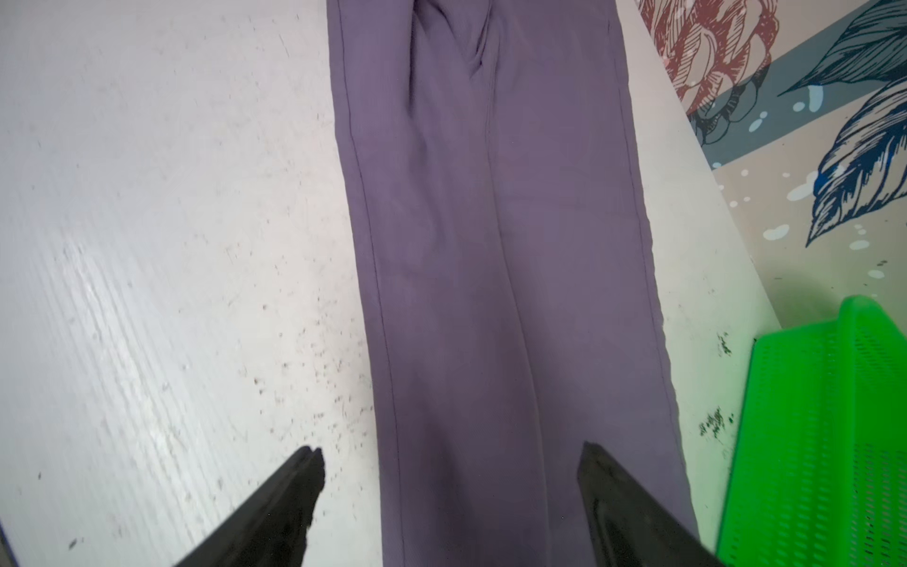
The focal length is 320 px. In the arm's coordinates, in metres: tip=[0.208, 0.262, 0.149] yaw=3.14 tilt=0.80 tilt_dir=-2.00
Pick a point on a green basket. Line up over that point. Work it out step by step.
Green basket: pixel (817, 493)
Where the gripper would land: (375, 408)
Offset right in the picture ≈ 0.374 m
Offset up in the picture ≈ -0.072 m
Picture right, in the arm's axes = (cos(yaw), sin(yaw)) = (cos(3.14), sin(3.14)) = (-1.000, 0.002)
Picture up, in the arm's axes = (-sin(yaw), cos(yaw)) = (-0.002, -1.000)
Move = offset right · picture right + offset up · picture up = 0.374 · (-1.000, 0.002) + (-0.072) · (-0.002, -1.000) = (-0.374, 0.073) m
Target = tip + move = (0.208, 0.262) + (-0.374, 0.073) = (-0.166, 0.335) m
Distance to move = √((-0.374)² + 0.073²) = 0.381 m
Lined up to begin with (within 0.02 m)? 0.381 ≥ 0.02, so no
